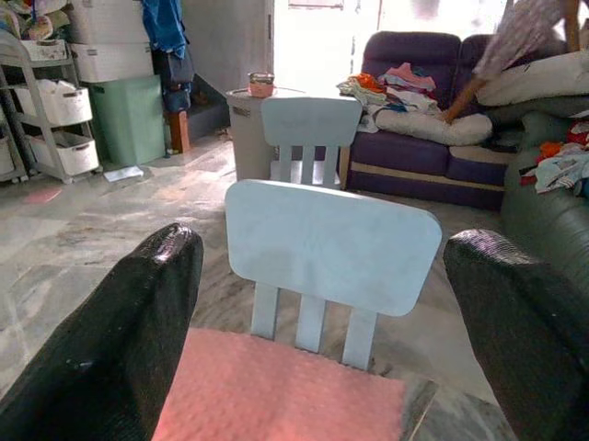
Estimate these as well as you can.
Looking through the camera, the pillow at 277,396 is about 0.573 m away.
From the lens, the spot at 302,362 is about 0.639 m away.
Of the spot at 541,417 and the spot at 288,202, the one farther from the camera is the spot at 288,202.
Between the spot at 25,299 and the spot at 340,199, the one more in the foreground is the spot at 340,199.
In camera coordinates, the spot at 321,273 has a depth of 0.635 m.
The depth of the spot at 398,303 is 0.607 m.
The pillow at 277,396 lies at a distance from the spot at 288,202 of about 0.301 m.
